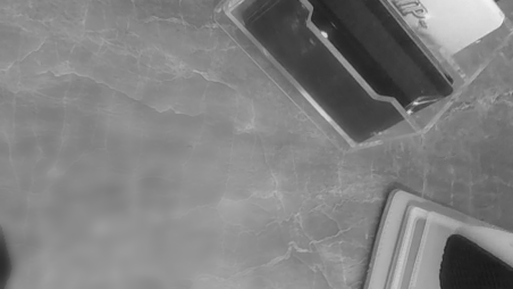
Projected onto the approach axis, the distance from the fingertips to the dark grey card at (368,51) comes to 4.8 inches.
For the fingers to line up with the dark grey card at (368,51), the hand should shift 2.6 inches right.
